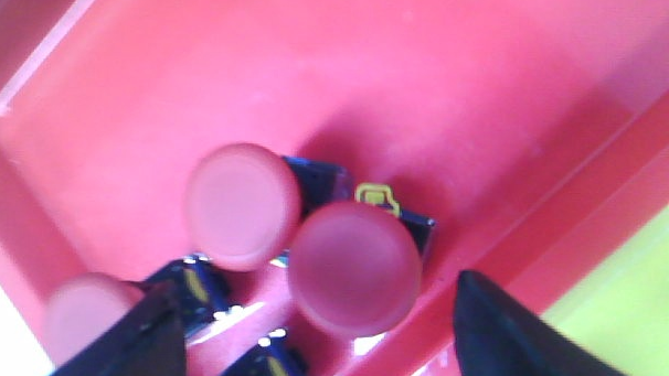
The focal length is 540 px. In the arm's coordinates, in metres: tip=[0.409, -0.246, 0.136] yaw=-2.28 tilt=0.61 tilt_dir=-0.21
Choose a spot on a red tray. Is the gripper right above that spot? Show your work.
Red tray: pixel (474, 63)
Spot straight below the gripper: (352, 309)
Gap right in the image ≈ 0.033 m
Gap up in the image ≈ 0.086 m
Image right, in the arm's axes = (cos(yaw), sin(yaw)) = (cos(-2.28), sin(-2.28)) = (-0.651, -0.759)
Image up, in the arm's axes = (-sin(yaw), cos(yaw)) = (0.759, -0.651)
Move = gap right * image right + gap up * image up = 0.033 * (-0.651, -0.759) + 0.086 * (0.759, -0.651) = (0.044, -0.081) m
Goal = tip + move = (0.409, -0.246) + (0.044, -0.081) = (0.453, -0.327) m
Distance to move = sqrt(0.044^2 + (-0.081)^2) = 0.092 m
Lined up (within 0.02 m)? 0.092 >= 0.02, so no
